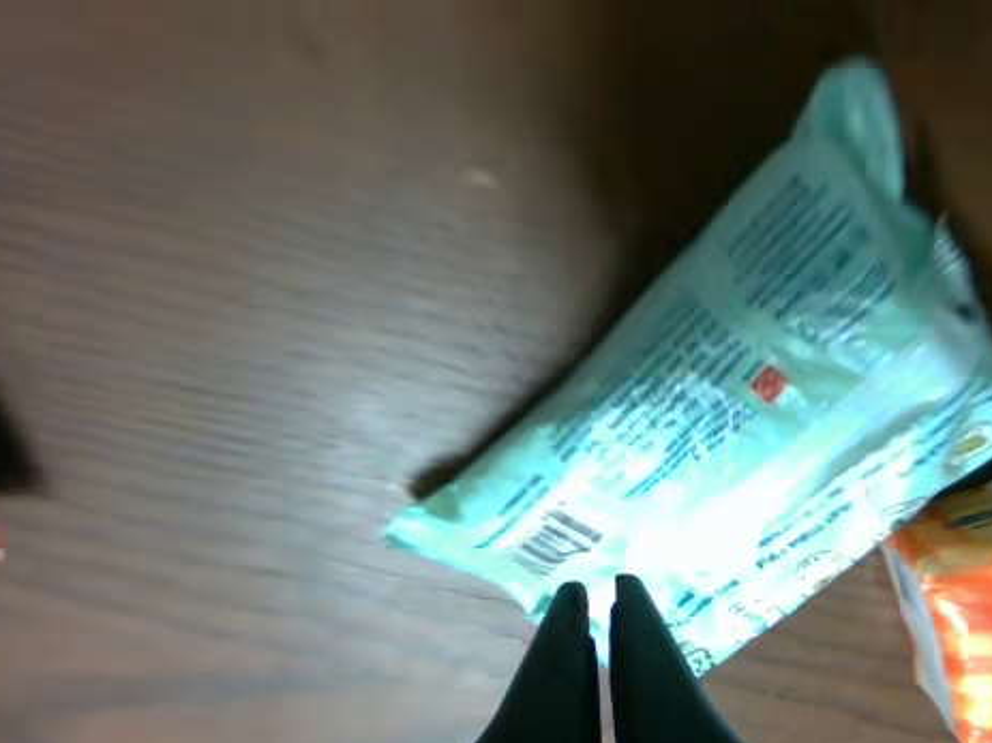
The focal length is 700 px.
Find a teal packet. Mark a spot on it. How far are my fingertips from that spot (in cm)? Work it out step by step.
Where the fingertips would meet: at (583, 637), depth ≈ 9.5 cm
Teal packet: at (798, 388), depth ≈ 12.1 cm
Ahead = object depth − fingertip depth = 12.1 − 9.5 = 2.6 cm
Right of the fingertips ≈ 3.7 cm
Down from the fingertips ≈ -3.4 cm
Distance = √(ahead² + right² + down²) = √(2.6² + 3.7² + (-3.4)²) = 5.7 cm
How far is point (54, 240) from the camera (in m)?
0.14
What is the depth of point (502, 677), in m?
0.18
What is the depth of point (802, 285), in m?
0.12
